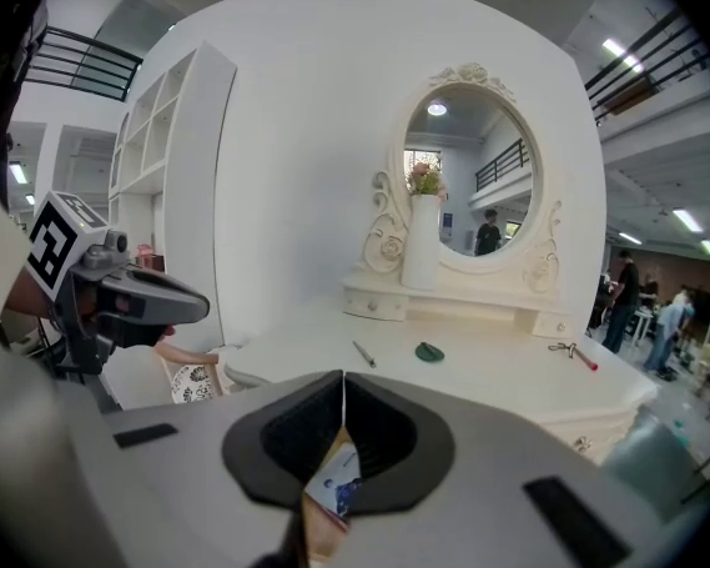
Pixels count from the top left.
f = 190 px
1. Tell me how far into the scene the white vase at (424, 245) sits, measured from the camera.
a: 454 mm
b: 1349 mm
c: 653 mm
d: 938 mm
a
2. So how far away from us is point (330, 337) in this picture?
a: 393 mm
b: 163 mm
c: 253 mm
a
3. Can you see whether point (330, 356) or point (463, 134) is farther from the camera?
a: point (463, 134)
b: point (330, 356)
a
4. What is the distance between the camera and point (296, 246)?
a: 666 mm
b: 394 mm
a
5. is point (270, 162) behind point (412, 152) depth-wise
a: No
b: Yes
b
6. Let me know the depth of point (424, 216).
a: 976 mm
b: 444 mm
b
